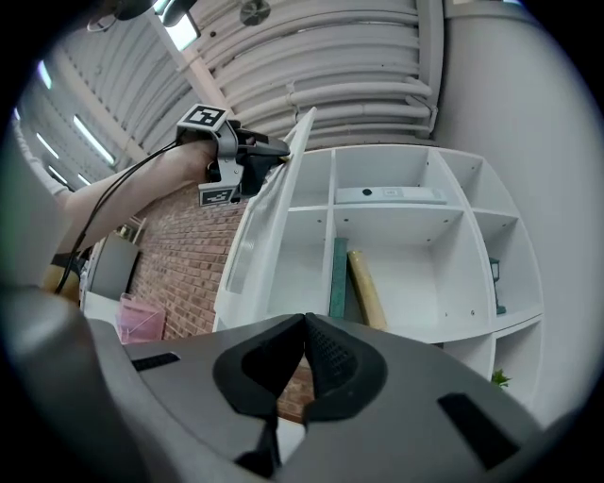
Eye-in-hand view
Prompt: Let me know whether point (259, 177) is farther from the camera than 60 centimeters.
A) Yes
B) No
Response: B) No

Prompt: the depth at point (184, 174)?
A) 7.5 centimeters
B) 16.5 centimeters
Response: B) 16.5 centimeters

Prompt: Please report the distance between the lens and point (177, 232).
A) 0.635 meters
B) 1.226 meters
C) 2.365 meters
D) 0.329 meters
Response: B) 1.226 meters

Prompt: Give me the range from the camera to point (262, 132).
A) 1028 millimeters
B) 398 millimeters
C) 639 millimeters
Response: A) 1028 millimeters

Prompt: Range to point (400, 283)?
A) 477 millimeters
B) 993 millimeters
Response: A) 477 millimeters

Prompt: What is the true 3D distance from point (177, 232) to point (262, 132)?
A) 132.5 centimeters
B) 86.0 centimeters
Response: A) 132.5 centimeters

